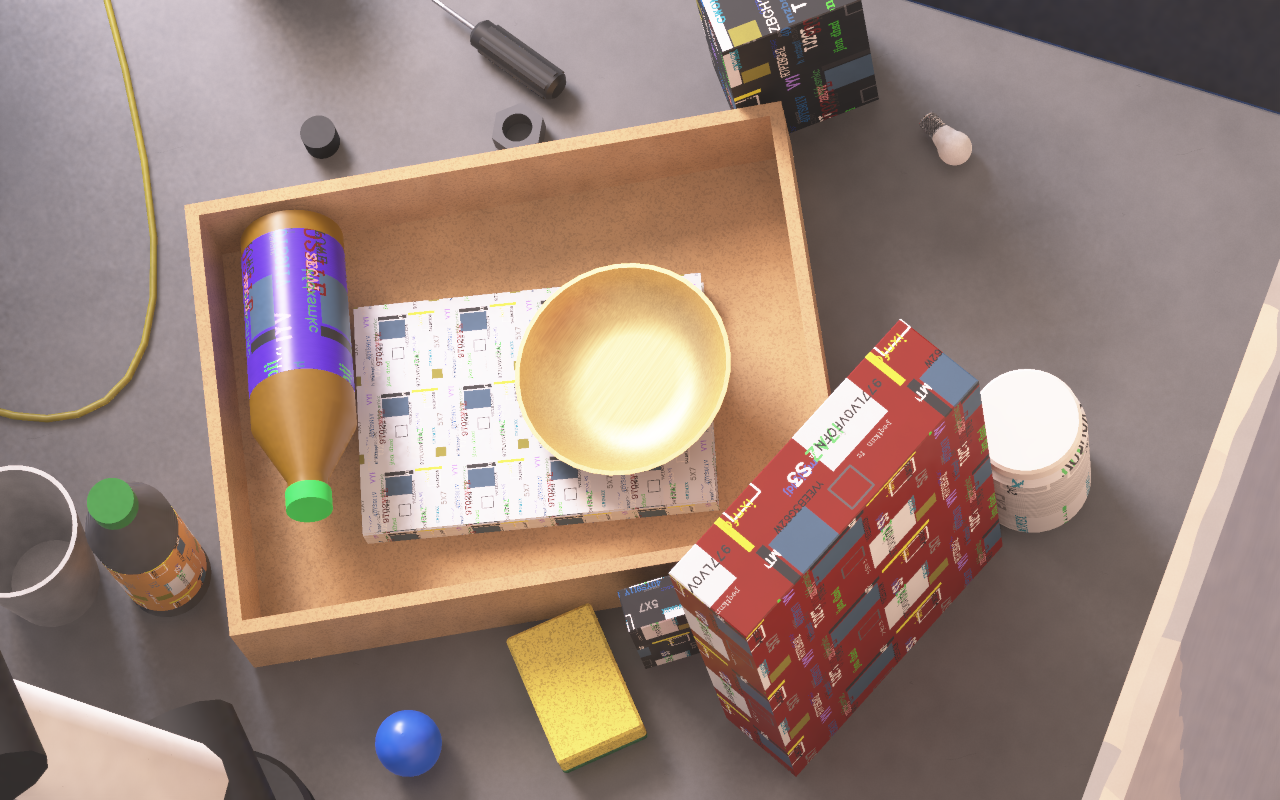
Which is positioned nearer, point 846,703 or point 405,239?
point 846,703

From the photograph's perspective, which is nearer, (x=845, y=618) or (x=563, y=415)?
(x=845, y=618)

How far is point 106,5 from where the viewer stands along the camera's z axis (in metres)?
2.946

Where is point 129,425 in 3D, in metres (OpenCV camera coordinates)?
(-0.341, 0.017, 2.846)

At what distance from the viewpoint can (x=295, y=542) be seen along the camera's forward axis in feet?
9.189

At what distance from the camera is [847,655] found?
2.613 meters

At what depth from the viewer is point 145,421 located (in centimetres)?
284.6

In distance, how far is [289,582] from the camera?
279.2 cm

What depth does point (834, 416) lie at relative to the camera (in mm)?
2446

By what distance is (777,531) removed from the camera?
7.964ft

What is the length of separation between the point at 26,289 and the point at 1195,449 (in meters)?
0.795

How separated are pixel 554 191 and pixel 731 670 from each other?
44.2 cm

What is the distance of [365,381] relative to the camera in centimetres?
281.2

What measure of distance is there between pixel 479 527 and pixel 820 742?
0.268 meters

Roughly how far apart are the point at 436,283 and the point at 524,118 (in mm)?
129

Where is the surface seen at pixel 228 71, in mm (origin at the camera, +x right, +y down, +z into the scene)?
(-283, -226, 2923)
